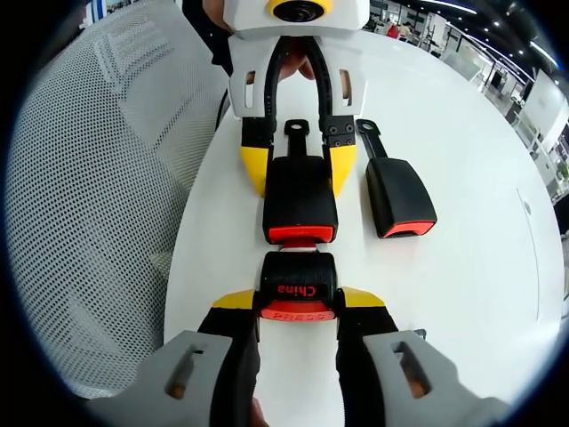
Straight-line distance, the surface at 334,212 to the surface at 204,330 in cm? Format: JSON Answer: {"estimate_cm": 10.5}
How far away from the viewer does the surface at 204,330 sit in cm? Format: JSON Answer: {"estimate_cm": 6.3}
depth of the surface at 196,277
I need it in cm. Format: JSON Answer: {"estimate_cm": 13.1}
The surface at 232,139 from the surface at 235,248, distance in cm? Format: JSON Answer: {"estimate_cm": 13.4}
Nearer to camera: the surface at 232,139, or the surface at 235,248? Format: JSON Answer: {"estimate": "surface at 235,248"}
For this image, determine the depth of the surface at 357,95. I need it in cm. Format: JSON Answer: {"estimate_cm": 10.7}
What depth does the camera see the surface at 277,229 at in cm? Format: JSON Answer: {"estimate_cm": 12.0}
